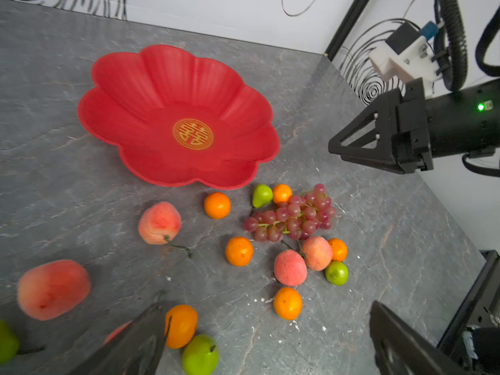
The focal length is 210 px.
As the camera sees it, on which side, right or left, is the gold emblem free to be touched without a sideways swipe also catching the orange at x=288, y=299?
left
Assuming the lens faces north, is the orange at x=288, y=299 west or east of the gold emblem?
east
